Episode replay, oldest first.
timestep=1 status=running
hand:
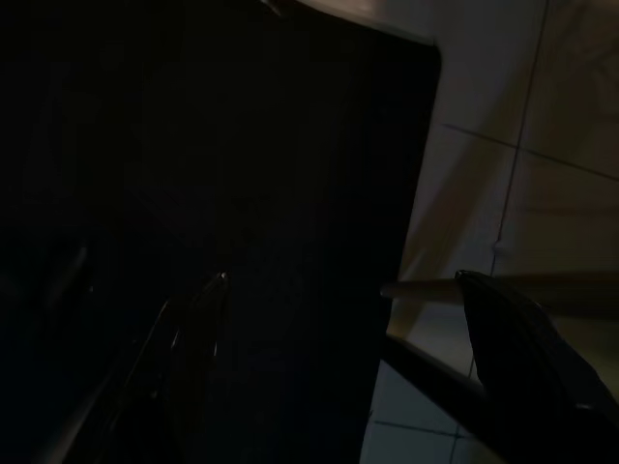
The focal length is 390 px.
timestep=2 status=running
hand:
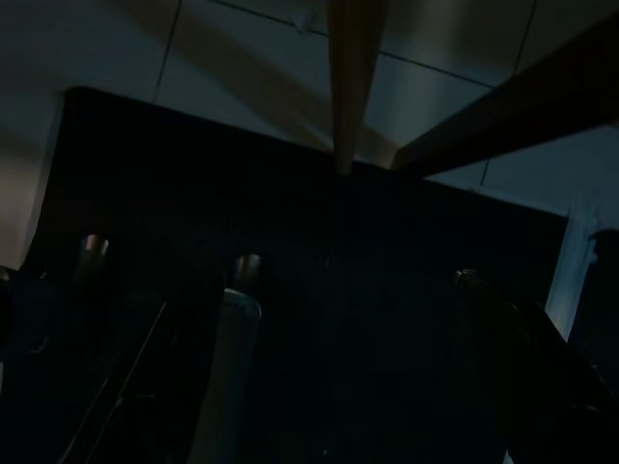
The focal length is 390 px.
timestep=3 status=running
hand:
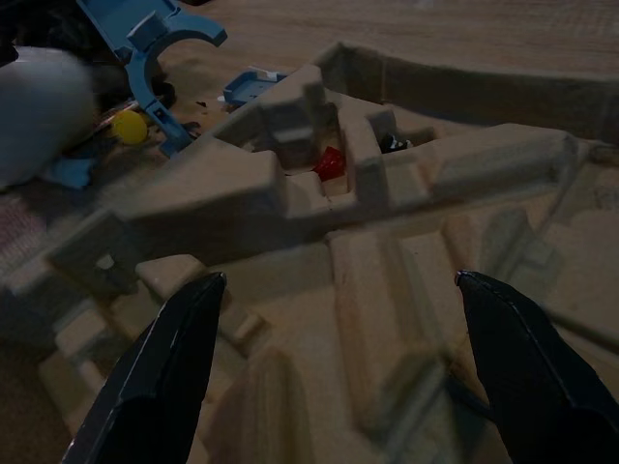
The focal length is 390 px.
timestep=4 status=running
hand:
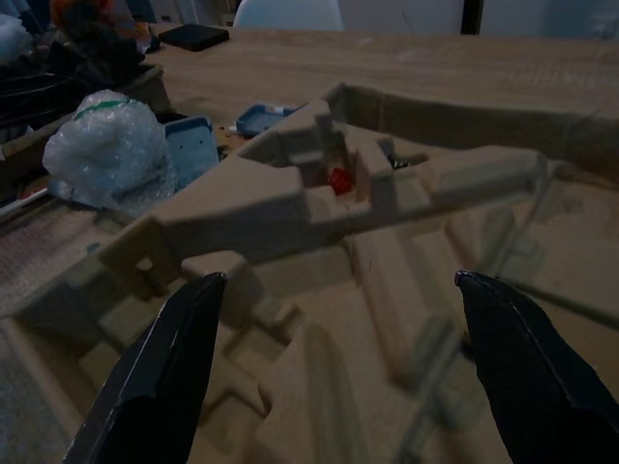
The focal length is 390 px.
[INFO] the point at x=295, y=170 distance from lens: 23.6 centimetres
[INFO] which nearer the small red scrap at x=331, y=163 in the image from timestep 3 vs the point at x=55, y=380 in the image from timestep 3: The point at x=55, y=380 in the image from timestep 3
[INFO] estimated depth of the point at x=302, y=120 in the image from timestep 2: 67.0 centimetres
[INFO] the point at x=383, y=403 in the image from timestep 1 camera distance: 72.0 centimetres
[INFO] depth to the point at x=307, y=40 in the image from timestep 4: 65.6 centimetres
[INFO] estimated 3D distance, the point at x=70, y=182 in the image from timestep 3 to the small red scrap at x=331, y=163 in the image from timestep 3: 19.3 centimetres
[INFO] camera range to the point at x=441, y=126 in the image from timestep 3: 24.6 centimetres
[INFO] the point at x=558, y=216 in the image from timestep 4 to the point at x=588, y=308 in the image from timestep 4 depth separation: 5.0 centimetres
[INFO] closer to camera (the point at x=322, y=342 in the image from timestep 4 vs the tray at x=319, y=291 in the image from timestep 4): The point at x=322, y=342 in the image from timestep 4
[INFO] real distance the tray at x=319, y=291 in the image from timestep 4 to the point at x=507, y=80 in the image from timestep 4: 33.7 centimetres
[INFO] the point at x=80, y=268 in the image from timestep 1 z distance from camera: 62.8 centimetres
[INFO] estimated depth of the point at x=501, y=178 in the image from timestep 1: 78.6 centimetres
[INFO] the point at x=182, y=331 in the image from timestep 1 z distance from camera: 7.8 centimetres
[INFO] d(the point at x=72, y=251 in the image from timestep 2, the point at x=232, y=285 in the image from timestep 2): 27.4 centimetres
